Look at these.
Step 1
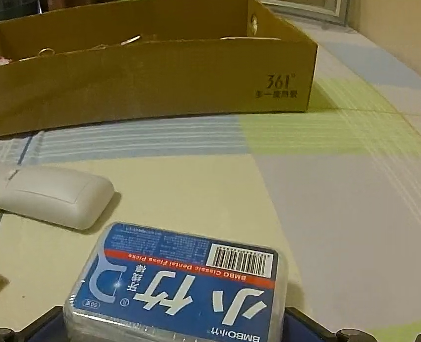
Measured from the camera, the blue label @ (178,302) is 0.12 meters away.
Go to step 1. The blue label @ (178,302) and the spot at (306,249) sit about 0.10 meters from each other.
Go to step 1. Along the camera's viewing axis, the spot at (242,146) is 0.27 meters out.
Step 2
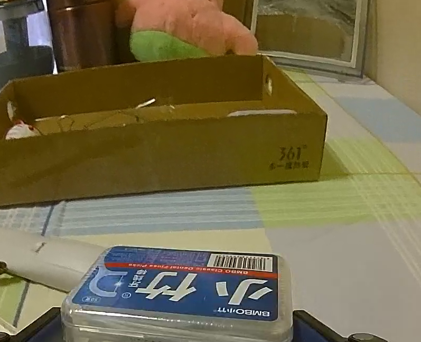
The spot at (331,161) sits 0.39 meters from the camera.
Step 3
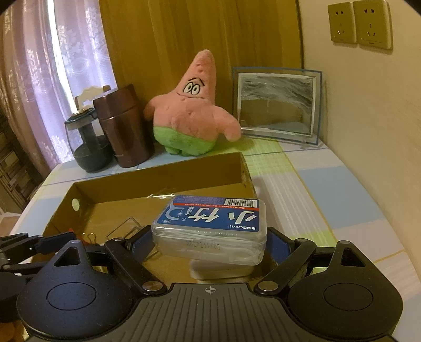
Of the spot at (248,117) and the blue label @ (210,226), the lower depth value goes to the blue label @ (210,226).
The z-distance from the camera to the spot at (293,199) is 0.30 meters.
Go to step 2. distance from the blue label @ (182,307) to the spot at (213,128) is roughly 0.21 meters
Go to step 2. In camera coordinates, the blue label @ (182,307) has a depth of 0.12 meters.
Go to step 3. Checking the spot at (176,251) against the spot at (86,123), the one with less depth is the spot at (176,251).
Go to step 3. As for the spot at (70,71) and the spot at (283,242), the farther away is the spot at (70,71).
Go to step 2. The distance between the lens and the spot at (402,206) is 0.32 meters.
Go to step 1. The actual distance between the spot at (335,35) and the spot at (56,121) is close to 0.46 meters.
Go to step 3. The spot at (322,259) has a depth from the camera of 0.08 meters.
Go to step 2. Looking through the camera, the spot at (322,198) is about 0.33 meters away.
